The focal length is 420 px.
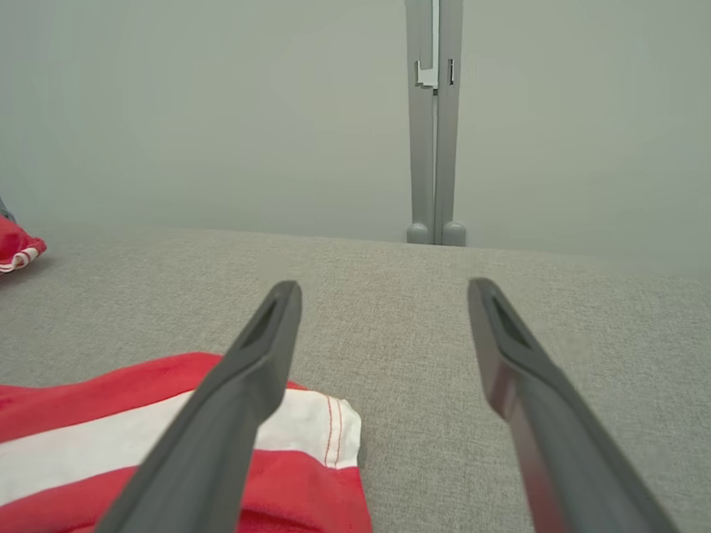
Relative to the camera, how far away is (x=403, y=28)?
53.6 cm

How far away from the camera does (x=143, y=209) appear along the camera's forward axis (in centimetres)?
78.8

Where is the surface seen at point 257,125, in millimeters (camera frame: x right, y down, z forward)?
(-151, -219, 649)

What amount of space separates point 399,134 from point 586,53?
25.9 cm

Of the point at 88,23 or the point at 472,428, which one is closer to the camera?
the point at 472,428

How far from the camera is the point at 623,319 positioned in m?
0.292

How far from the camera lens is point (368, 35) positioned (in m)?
0.548

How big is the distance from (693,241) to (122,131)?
91.9 centimetres

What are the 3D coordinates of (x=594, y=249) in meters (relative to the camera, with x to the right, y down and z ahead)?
(0.375, -0.026, 0.642)

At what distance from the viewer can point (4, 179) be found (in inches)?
32.55

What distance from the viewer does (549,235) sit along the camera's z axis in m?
0.648

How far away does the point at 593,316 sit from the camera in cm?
29.7

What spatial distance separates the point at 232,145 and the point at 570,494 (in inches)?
27.38

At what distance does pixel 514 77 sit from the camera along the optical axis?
0.540 metres

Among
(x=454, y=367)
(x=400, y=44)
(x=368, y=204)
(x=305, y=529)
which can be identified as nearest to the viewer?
(x=305, y=529)

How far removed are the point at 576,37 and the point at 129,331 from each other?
22.95 inches

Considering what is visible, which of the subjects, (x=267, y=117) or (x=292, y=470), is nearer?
(x=292, y=470)

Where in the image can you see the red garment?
[77,458]
